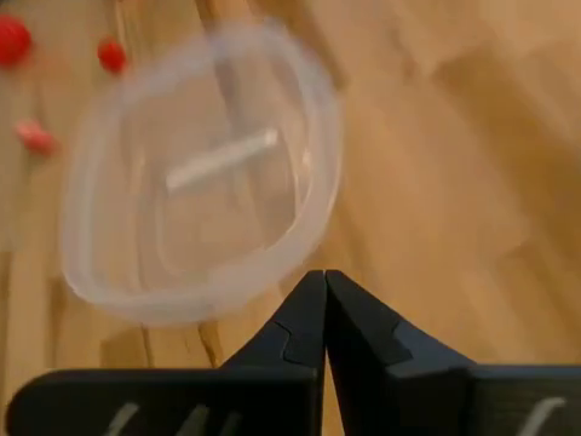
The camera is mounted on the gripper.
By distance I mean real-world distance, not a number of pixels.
<question>What's the straight distance from point <435, 30> over to point <367, 102>?</question>
<answer>6.0 cm.</answer>
<question>How far off is point <575, 219> from whoever took this picture?</question>
<answer>17.3 cm.</answer>
<question>Could you tell me how far apart point <97, 355> and point <575, 219> really are?</question>
<answer>27.2 cm.</answer>
<question>Estimate how far from the lens point <435, 30> is.</question>
<answer>23.6 cm.</answer>
<question>What distance is point <518, 47> from the camera at?</question>
<answer>21.2 cm.</answer>
<question>Report the depth value at point <189, 293>.</question>
<answer>23.5 cm.</answer>
<question>Depth to point <97, 355>, please.</question>
<answer>24.5 cm.</answer>
